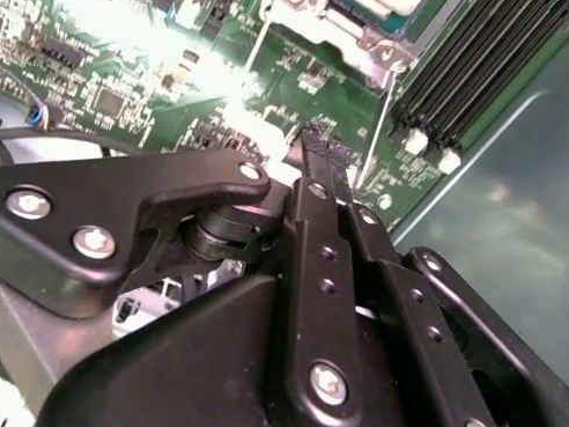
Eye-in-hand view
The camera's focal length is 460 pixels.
<question>Relative to the camera, is the point at (x=24, y=347) farther off than the point at (x=185, y=237)?</question>
<answer>No</answer>
<question>Compute the depth of the point at (x=344, y=243) in camera coordinates.</question>
<answer>Approximately 4.0 inches</answer>
<question>Is it the point at (x=17, y=228) or the point at (x=511, y=35) that's farther from the camera?</question>
<answer>The point at (x=511, y=35)</answer>
<question>Could you estimate how far the point at (x=472, y=90) is from the camera?</question>
<answer>Approximately 8.3 inches</answer>
